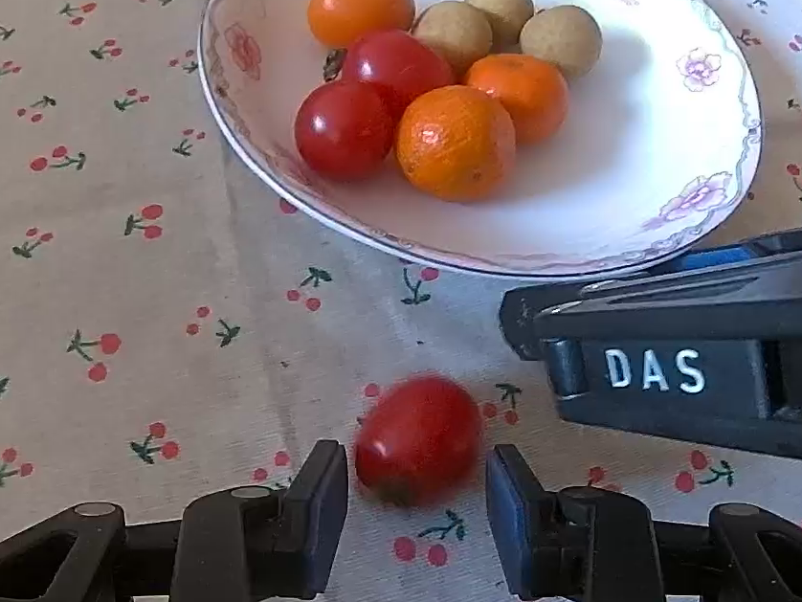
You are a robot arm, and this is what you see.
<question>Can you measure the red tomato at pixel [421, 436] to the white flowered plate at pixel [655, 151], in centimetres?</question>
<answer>They're about 13.6 centimetres apart.</answer>
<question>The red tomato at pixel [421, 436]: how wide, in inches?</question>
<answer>Roughly 1.1 inches.</answer>
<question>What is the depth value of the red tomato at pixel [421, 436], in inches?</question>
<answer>Its depth is about 6.5 inches.</answer>
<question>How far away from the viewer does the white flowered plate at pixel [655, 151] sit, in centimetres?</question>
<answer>The camera is 23.6 centimetres from the white flowered plate at pixel [655, 151].</answer>
